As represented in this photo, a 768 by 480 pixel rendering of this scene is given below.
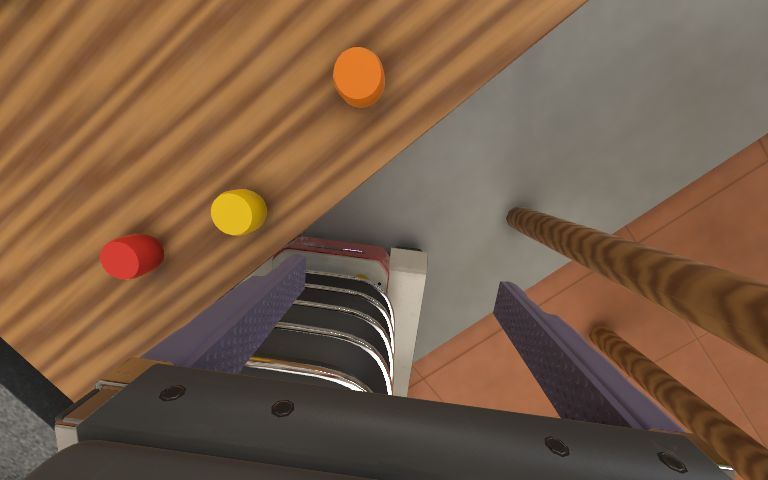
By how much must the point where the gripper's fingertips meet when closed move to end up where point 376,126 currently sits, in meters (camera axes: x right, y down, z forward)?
(-0.022, -0.200, 0.251)

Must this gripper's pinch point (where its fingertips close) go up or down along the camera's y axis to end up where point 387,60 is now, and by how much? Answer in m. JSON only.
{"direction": "up", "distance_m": 0.287}

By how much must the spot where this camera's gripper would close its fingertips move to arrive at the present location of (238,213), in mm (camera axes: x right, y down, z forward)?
(-223, -69, 238)

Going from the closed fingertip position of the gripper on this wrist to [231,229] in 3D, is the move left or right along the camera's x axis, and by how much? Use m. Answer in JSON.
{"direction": "left", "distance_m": 0.236}

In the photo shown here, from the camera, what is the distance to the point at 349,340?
48.0 cm

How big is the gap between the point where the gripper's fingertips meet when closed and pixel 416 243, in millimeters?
739

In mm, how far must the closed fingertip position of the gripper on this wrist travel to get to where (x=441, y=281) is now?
783

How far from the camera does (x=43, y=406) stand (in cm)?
66.7

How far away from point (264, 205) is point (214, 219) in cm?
7.3

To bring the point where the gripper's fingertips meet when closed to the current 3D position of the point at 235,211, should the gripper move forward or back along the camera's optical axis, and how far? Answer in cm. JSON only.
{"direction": "forward", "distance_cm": 23.7}

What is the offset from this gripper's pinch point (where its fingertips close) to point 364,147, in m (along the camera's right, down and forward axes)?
(-0.041, -0.171, 0.259)

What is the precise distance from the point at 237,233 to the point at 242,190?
6.6cm

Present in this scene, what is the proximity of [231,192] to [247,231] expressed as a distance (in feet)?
0.197

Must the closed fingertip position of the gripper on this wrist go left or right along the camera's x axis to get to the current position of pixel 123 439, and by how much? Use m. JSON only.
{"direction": "left", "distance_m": 0.059}

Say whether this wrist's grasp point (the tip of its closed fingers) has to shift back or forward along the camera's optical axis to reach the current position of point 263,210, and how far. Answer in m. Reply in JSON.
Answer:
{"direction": "forward", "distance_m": 0.267}

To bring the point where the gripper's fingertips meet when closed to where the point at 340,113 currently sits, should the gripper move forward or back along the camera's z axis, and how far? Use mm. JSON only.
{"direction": "forward", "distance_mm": 249}

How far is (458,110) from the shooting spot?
2.776 ft

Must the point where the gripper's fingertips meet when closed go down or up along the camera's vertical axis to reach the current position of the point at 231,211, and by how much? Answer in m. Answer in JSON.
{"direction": "up", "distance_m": 0.072}

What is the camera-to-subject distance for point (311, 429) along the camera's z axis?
6.1 cm

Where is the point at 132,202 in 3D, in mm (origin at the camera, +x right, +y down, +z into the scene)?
(-414, -62, 502)
